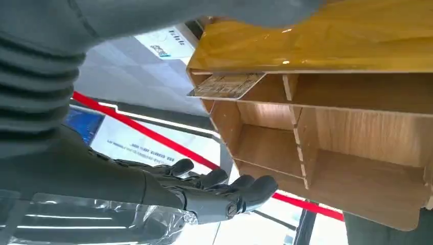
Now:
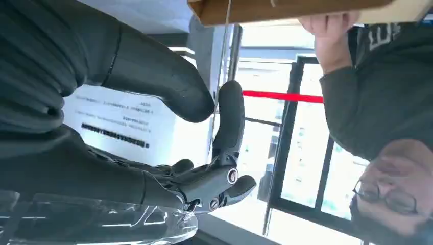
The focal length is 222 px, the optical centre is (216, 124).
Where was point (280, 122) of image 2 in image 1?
[297, 225]
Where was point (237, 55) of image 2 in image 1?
hidden
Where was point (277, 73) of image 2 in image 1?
hidden
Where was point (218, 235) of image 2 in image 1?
out of view
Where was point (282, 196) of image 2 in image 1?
out of view
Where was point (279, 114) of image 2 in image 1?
[296, 216]
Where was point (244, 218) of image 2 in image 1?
out of view
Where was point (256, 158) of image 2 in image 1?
out of view
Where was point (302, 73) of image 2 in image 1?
hidden
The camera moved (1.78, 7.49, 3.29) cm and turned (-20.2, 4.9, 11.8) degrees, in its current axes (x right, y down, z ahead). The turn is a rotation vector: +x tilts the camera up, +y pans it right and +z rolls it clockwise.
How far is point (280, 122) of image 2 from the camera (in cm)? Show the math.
In image 1: (297, 225)
Lens distortion: small
Corrected for the turn = (297, 225) rotated by (20.2, -4.9, -11.8) degrees = (280, 125)
Disparity in y = 125 - 122 = 3 px, too small to triangulate
Estimated depth: about 338.6 cm
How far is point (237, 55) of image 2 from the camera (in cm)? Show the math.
In image 1: hidden, so can't triangulate
Estimated depth: about 164.1 cm
